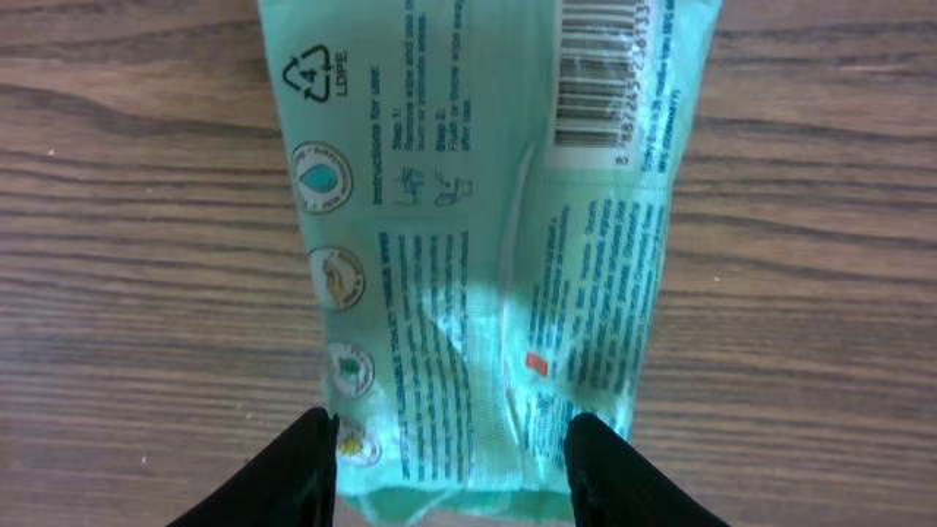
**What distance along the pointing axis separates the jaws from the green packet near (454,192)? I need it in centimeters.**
~1.0 centimeters.

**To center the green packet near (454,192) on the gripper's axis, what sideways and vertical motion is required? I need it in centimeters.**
0.2 centimeters left, 4.7 centimeters up.

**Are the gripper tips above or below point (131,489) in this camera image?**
Above.

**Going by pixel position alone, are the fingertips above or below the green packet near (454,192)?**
Below.

